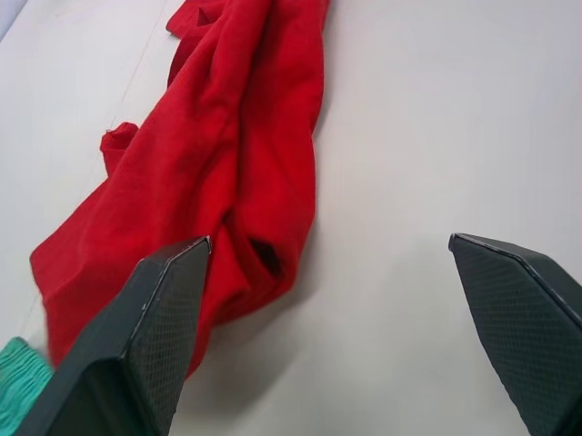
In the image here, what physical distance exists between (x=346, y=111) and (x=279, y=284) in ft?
0.33

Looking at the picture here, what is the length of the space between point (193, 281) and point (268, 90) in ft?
0.44

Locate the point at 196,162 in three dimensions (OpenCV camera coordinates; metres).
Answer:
(-0.039, -0.022, 0.149)

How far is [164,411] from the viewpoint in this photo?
0.217ft

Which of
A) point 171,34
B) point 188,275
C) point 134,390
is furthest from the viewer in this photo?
point 171,34

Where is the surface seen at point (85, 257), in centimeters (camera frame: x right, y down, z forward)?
(-7.4, 1.5, 12.8)

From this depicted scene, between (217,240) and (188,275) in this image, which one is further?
(217,240)

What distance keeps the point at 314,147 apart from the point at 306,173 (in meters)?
0.03

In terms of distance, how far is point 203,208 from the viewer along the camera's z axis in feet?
0.45

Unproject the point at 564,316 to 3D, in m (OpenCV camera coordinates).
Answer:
(0.047, 0.017, 0.061)

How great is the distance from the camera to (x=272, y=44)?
0.653 ft

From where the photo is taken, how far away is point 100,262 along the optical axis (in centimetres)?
12.6

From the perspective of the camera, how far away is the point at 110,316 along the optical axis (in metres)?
0.06

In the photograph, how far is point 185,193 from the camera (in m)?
0.14

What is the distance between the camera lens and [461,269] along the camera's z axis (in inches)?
3.82

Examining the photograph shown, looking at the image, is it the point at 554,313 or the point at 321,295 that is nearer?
the point at 554,313

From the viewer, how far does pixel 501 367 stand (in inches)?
3.10

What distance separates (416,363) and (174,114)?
136 mm

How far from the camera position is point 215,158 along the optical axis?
6.17 inches

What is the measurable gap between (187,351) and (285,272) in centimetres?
6.8

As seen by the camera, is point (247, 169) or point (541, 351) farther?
point (247, 169)

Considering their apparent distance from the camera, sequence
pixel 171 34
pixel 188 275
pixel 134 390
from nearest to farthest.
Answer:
pixel 134 390 < pixel 188 275 < pixel 171 34

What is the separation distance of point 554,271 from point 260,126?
0.463 feet
